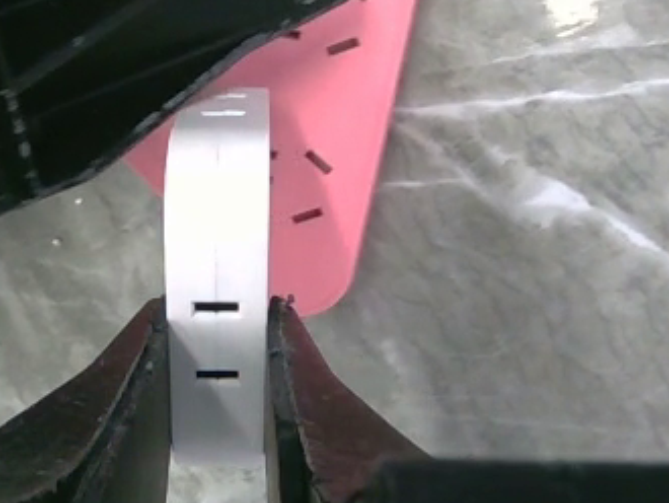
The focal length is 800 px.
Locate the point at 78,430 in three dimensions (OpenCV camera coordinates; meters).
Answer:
(-0.027, 0.019, 0.083)

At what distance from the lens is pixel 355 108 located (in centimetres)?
19.2

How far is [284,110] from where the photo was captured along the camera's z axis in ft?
0.632

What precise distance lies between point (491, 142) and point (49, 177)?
131 mm

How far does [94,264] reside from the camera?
24.7 centimetres

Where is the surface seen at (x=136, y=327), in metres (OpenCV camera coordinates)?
(-0.031, 0.012, 0.121)

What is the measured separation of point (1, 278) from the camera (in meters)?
0.255

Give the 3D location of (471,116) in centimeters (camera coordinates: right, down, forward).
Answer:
(3.6, -3.6, 21.7)

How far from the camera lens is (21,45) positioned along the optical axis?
107 millimetres

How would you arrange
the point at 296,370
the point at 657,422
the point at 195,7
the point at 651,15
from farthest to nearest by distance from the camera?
the point at 657,422 > the point at 651,15 > the point at 195,7 > the point at 296,370

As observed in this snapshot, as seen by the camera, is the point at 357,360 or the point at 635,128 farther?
the point at 357,360

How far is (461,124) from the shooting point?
0.218 m

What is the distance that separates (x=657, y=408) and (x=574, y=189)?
0.063 meters

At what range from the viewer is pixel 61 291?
0.826 ft

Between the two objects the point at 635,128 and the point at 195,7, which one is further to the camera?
the point at 635,128

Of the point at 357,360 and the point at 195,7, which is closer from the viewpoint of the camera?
the point at 195,7

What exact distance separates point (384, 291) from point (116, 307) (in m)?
0.085

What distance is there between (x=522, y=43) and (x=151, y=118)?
0.117 meters

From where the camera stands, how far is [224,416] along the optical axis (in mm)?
90

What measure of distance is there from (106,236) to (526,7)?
139 mm

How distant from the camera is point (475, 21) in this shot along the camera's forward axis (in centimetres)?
21.2

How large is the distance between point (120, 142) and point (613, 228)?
5.50 inches

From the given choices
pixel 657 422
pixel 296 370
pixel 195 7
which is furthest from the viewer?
pixel 657 422
